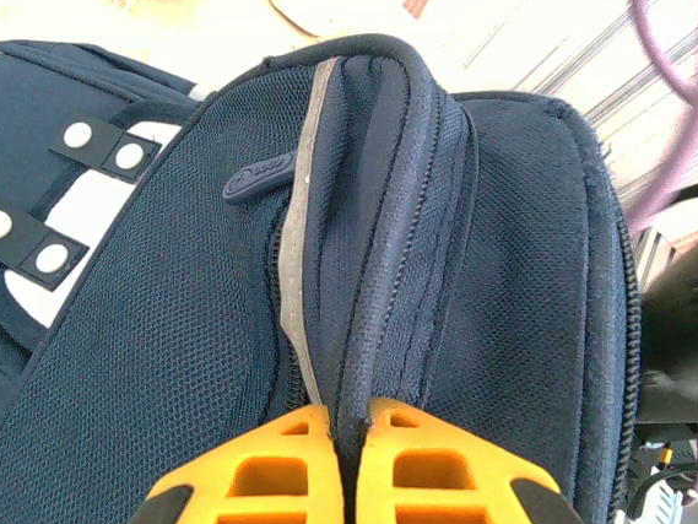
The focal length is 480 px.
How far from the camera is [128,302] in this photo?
144 millimetres

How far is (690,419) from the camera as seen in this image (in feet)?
0.43

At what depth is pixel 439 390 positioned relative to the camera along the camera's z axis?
11.4cm

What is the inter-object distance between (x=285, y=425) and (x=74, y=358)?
9.5 centimetres

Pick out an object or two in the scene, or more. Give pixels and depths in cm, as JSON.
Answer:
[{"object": "backpack", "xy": [139, 325], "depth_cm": 14.1}]

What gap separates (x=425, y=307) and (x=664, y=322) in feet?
0.22

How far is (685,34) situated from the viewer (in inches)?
20.87

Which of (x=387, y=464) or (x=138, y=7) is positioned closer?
(x=387, y=464)

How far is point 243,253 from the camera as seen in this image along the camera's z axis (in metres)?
0.14

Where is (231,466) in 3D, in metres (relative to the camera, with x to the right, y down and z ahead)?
(-0.017, 0.029, 0.068)

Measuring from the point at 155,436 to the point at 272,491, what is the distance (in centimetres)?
7.1

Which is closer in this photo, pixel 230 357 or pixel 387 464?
pixel 387 464

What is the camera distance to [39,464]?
0.13 meters

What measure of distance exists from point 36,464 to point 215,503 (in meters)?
0.10

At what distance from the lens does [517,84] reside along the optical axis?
66.8 centimetres

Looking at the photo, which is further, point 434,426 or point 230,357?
point 230,357

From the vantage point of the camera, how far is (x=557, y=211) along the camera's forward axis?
117mm

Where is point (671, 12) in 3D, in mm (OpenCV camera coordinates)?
(356, -275, 524)
